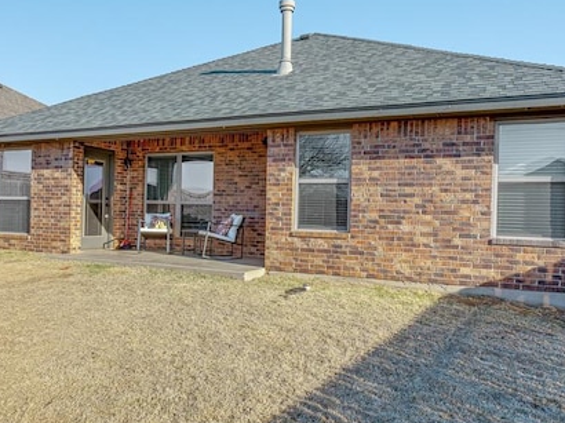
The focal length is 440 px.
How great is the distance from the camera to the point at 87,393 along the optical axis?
3.30 m

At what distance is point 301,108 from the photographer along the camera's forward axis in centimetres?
708

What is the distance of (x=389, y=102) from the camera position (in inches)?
254

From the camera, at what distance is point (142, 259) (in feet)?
28.5

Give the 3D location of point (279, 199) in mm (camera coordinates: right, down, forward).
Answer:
(-50, -222, 7574)

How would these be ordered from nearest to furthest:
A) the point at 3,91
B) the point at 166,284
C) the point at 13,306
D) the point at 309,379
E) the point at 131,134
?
the point at 309,379 → the point at 13,306 → the point at 166,284 → the point at 131,134 → the point at 3,91

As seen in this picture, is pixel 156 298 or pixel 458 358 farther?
pixel 156 298

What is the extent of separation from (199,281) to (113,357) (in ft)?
10.4

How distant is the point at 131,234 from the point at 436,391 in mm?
8814

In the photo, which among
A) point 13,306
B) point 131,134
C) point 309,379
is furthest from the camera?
point 131,134

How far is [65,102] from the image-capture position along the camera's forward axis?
11.7m

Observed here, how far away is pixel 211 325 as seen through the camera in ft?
16.3

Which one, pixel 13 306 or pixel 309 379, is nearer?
pixel 309 379

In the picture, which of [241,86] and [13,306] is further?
[241,86]

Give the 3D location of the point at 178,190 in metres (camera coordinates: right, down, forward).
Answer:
(-2.35, -0.48, 10.14)

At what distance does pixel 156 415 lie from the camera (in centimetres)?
296

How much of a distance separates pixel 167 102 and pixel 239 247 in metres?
3.46

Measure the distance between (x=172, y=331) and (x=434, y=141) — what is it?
4.48 meters

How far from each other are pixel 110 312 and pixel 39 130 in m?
5.91

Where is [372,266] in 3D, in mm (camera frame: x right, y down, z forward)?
(1428, 859, 6921)

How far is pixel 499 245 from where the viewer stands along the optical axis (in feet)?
20.2

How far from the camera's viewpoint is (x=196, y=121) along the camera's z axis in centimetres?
794

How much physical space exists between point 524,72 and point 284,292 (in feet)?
16.3
